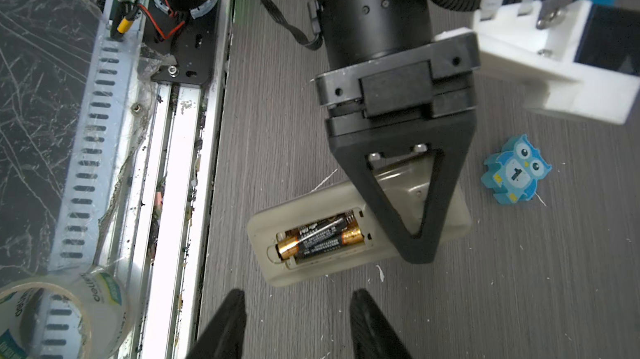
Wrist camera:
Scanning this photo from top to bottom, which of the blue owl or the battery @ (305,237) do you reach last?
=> the battery
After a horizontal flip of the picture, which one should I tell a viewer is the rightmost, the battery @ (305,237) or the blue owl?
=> the battery
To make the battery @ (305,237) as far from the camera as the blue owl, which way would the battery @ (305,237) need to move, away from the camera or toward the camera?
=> away from the camera
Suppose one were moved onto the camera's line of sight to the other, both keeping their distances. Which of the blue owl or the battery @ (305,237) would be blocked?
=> the blue owl
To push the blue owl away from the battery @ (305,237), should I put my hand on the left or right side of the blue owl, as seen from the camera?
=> left
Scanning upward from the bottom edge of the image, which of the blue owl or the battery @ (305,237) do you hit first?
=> the battery
